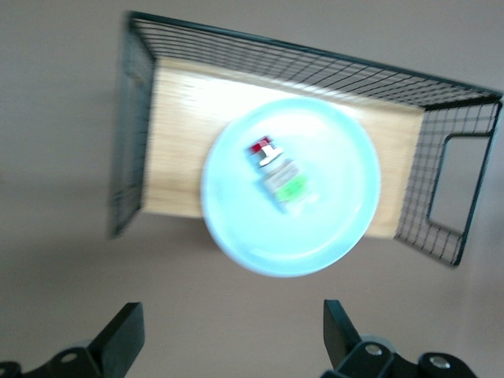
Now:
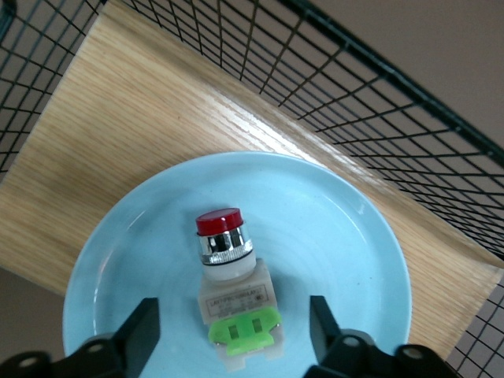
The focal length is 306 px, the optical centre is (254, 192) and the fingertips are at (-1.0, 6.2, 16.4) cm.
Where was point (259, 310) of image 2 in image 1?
[297, 177]
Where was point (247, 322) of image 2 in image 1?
[294, 185]
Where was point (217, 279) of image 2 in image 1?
[270, 170]
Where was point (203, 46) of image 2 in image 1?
[214, 61]
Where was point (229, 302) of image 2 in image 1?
[281, 178]
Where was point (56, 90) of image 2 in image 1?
[153, 116]
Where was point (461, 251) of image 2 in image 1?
[393, 112]
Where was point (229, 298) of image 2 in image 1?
[280, 176]
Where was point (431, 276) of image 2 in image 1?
[382, 133]
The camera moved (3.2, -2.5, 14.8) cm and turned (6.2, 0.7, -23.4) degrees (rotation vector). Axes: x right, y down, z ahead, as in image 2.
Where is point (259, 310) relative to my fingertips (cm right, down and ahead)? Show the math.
Match in image 1: (297, 177)
Lens distortion: small
Without the rotation = (297, 177) rotated by (-6.2, -0.7, 23.4) degrees = (289, 227)
Parallax in y = 227 - 310 = -83 px
Pixels from centre = 227 - 192 = 35 px
Depth = (focal length · move down - pixels from centre · move ahead) / parallax = (306 · (-2.5) - 35 · 14.8) / (-83) = (-765 - 518) / (-83) = -1283 / (-83) = 15.5 cm
Right of the camera = (x - centre x) · depth / focal length = (259 - 254) · 15.5 / 306 = 0.3 cm
Down from the camera = (y - centre y) · depth / focal length = (310 - 192) · 15.5 / 306 = 6.0 cm
Offset = (right, down, depth) - fingertips = (0.3, 6.0, 15.5) - (-1.0, 6.2, 16.4) = (1.3, -0.2, -0.9) cm
Is that point where the fingertips would close? yes
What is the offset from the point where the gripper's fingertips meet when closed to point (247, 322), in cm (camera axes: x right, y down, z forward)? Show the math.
Match in image 1: (294, 185)
Lens distortion: small
Without the rotation = (294, 185) rotated by (-6.2, -0.7, 23.4) degrees = (283, 233)
Parallax in y = 233 - 322 = -89 px
Pixels from centre = 233 - 192 = 41 px
Depth = (focal length · move down - pixels from centre · move ahead) / parallax = (306 · (-2.5) - 41 · 14.8) / (-89) = (-765 - 606.8) / (-89) = -1371.8 / (-89) = 15.4 cm
Right of the camera = (x - centre x) · depth / focal length = (247 - 254) · 15.4 / 306 = -0.4 cm
Down from the camera = (y - centre y) · depth / focal length = (322 - 192) · 15.4 / 306 = 6.5 cm
Offset = (right, down, depth) - fingertips = (-0.4, 6.5, 15.4) - (-1.0, 6.2, 16.4) = (0.6, 0.3, -1.0) cm
Is that point where the fingertips would close? yes
